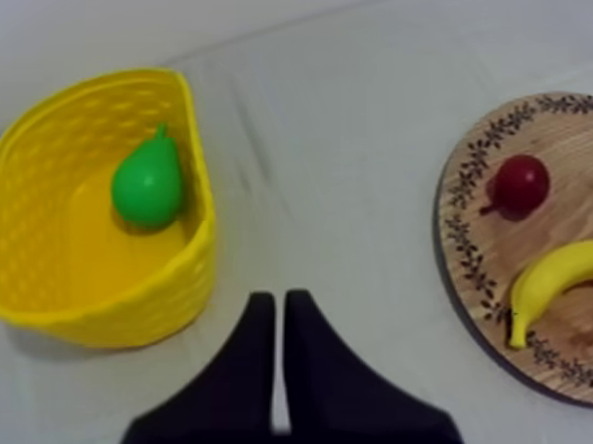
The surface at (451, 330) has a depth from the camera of 38.4 cm.
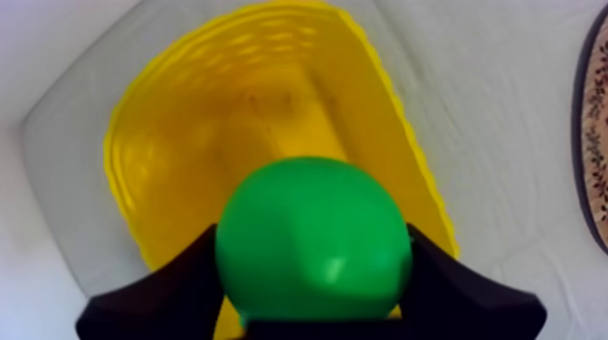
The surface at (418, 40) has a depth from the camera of 26.6 cm.
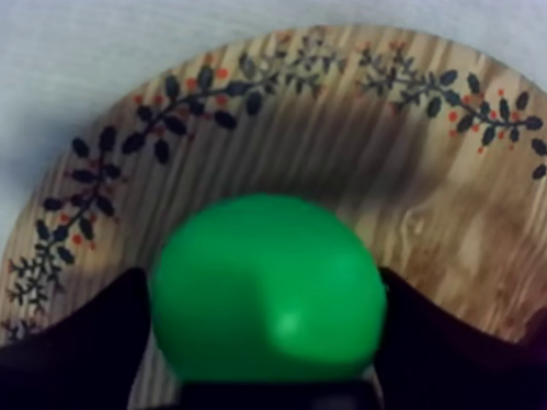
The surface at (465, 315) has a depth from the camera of 16.9 cm.
